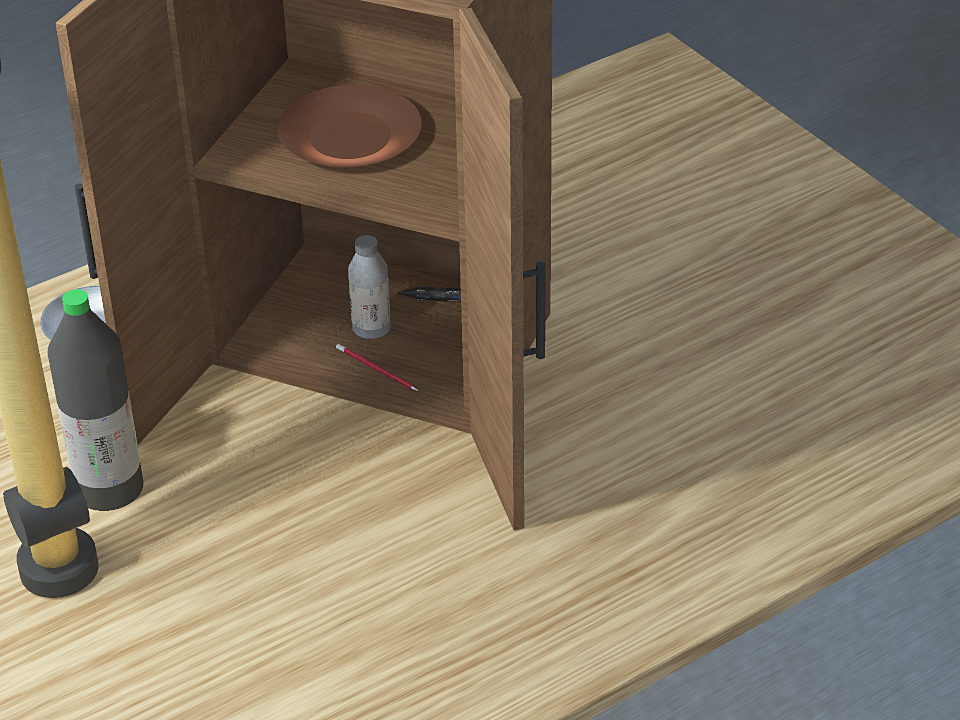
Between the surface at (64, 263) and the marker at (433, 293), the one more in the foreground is the marker at (433, 293).
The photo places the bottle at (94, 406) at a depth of 2.63 m.
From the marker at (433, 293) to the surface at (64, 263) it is 1.57 m.
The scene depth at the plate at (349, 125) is 2.80 m.
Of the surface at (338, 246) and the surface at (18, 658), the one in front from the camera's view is the surface at (18, 658).
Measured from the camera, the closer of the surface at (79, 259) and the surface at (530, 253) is the surface at (530, 253).
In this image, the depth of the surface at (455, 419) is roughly 2.84 m.
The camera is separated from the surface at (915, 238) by 3.14 m.
